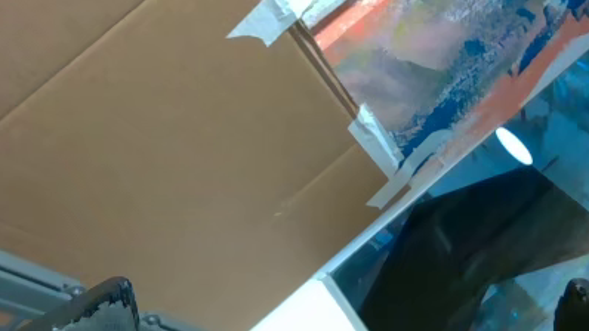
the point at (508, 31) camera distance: 74.0 centimetres
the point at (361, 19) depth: 59.0 centimetres
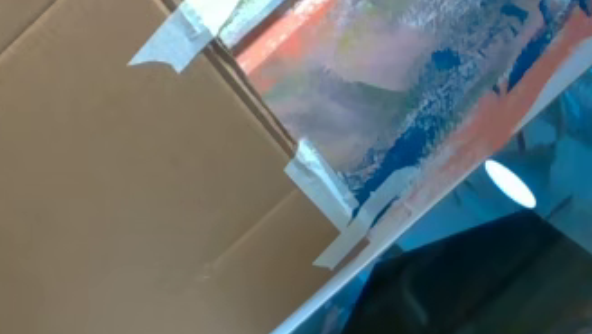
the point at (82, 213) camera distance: 55.8 centimetres
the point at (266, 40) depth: 57.9 centimetres
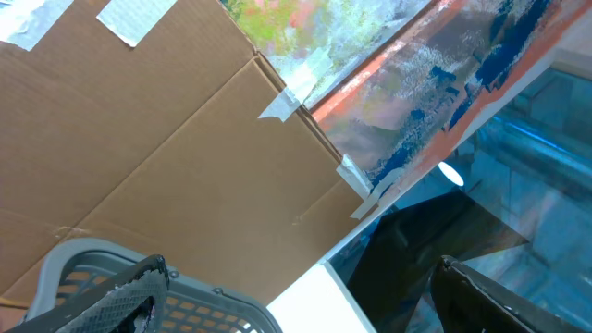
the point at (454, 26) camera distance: 62.0 centimetres
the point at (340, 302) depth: 83.8 centimetres
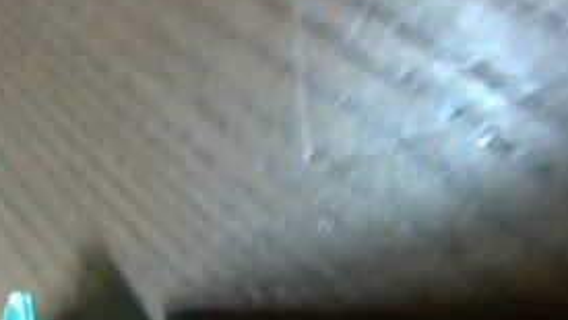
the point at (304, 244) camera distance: 7.2 centimetres
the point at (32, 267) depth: 12.1 centimetres
